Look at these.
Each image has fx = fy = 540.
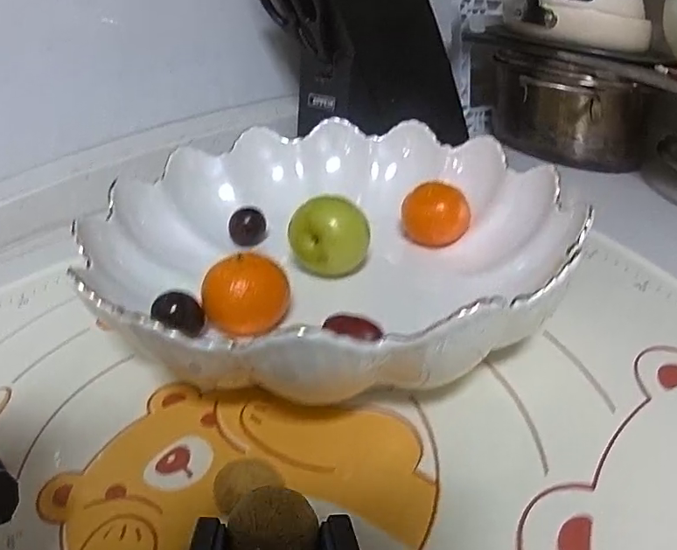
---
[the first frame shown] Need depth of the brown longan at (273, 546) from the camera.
100 mm
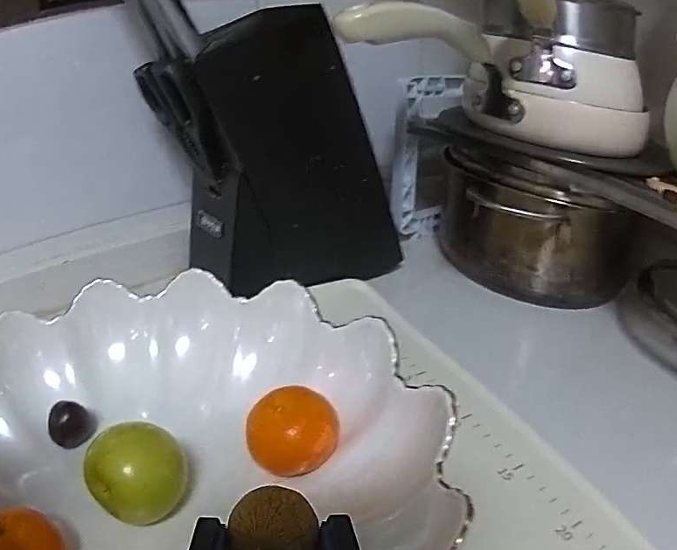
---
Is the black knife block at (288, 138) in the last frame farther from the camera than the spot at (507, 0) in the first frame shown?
no
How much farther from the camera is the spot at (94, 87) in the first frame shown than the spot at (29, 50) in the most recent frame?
103 mm
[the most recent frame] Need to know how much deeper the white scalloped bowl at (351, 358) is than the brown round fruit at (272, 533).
172 mm
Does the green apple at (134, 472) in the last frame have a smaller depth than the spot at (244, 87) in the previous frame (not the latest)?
yes
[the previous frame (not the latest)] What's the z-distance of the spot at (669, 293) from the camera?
333 mm
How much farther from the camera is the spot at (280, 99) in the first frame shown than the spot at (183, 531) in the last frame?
343 mm
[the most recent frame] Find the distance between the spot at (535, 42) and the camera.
388 mm
